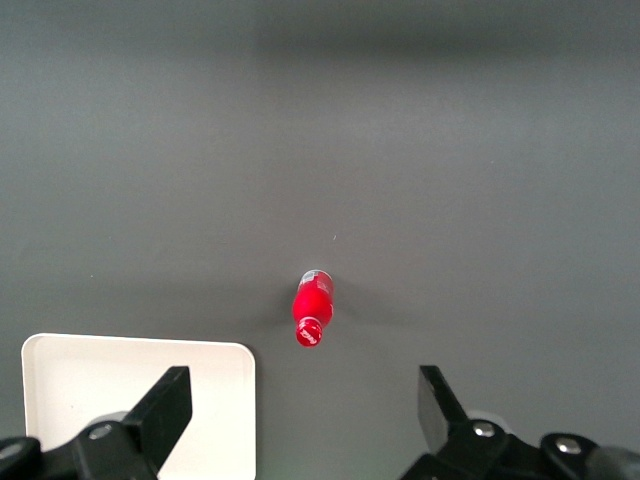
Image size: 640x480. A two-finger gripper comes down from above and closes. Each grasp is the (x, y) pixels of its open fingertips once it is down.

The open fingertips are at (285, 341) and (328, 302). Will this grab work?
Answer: Yes

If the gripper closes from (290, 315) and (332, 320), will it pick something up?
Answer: Yes

